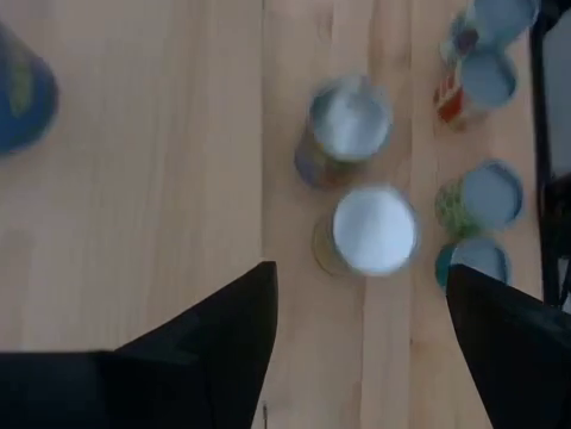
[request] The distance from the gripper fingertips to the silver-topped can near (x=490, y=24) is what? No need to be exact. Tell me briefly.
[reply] I'd put it at 14 in.
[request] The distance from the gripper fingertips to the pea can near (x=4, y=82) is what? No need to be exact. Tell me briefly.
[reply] I'd put it at 7 in.
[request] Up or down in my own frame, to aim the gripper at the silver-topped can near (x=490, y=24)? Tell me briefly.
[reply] It's up in the gripper's frame.
